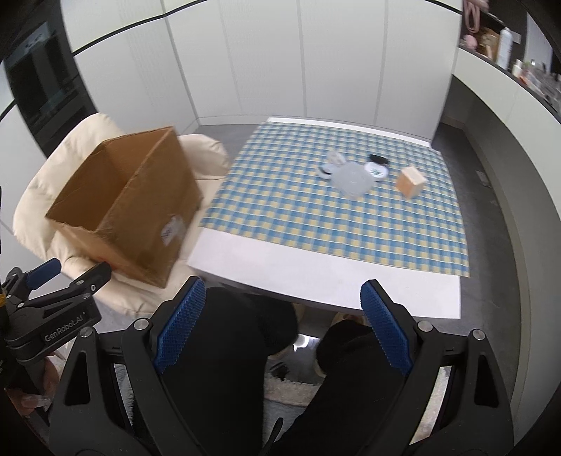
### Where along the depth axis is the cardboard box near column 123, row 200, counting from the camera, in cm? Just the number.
28.1

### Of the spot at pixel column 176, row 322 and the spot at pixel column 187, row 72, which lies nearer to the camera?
spot at pixel column 176, row 322

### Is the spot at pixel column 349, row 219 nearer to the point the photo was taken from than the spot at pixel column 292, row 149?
Yes

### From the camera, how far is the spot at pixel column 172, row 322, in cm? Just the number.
7.3

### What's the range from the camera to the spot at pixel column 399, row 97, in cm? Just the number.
100.1

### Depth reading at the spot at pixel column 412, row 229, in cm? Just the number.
39.1

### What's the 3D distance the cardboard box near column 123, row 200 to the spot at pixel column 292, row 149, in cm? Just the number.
42.9

